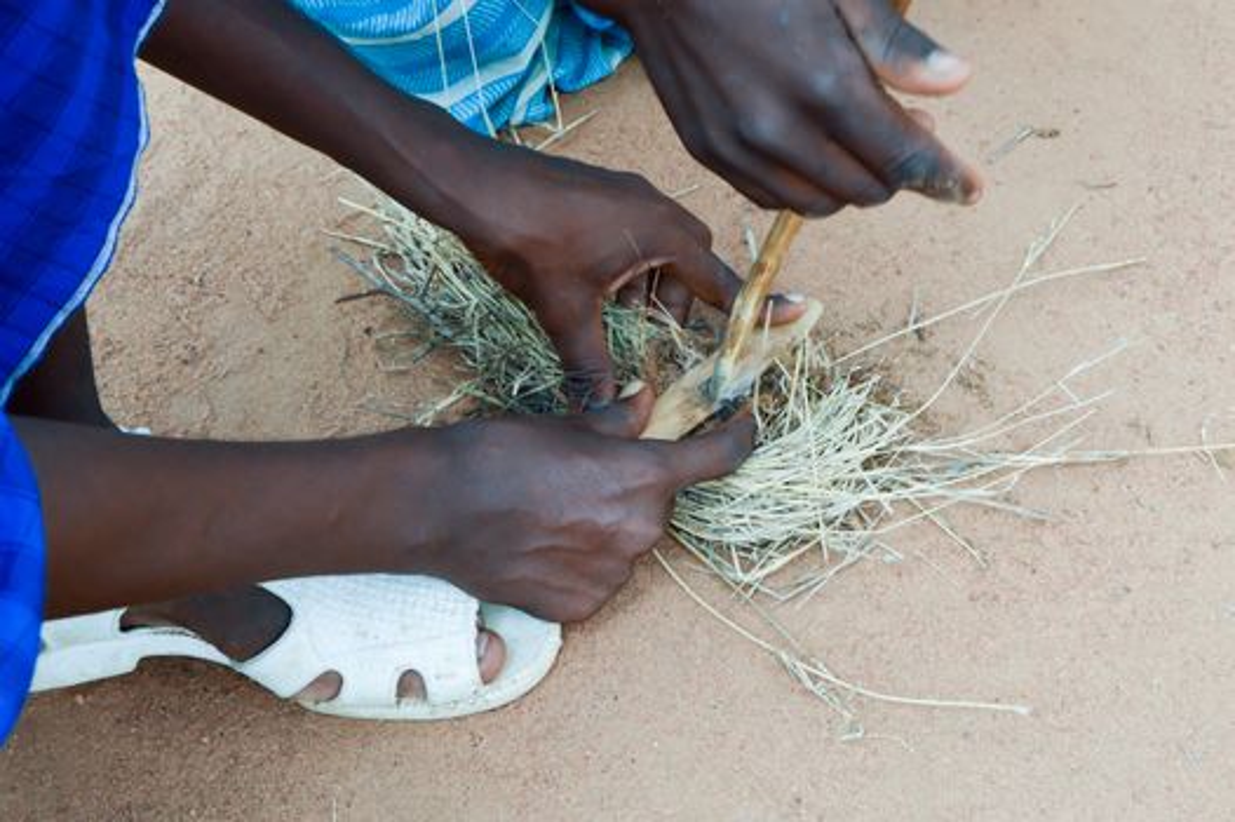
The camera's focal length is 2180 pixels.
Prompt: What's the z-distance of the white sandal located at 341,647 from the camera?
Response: Around 105 centimeters

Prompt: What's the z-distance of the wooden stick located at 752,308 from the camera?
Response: Around 107 centimeters

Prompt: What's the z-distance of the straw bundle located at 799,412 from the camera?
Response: Around 112 centimeters

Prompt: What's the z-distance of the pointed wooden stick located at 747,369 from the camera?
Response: Around 111 centimeters

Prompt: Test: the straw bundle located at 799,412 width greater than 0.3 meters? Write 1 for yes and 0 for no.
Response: 0

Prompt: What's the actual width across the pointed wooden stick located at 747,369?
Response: Around 2 centimeters

